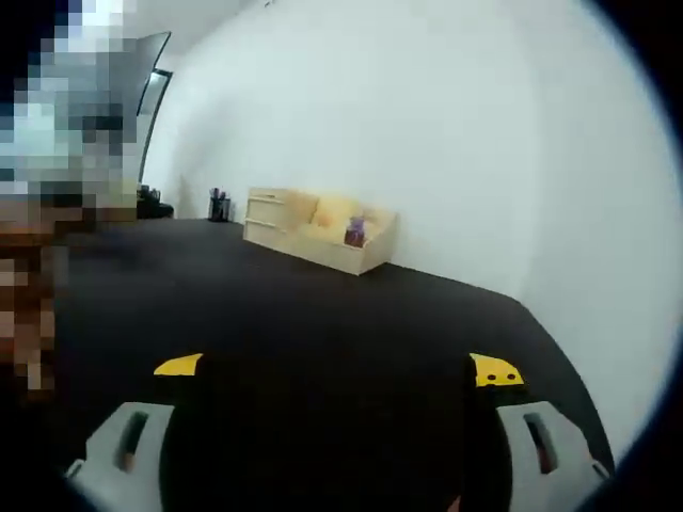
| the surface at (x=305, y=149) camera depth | 70.4 centimetres |
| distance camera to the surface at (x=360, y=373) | 16.1 centimetres |
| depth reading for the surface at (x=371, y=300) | 32.7 centimetres |
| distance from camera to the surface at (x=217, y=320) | 19.2 centimetres |
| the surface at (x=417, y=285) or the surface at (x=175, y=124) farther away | The surface at (x=175, y=124) |
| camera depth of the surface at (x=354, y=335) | 22.0 centimetres |
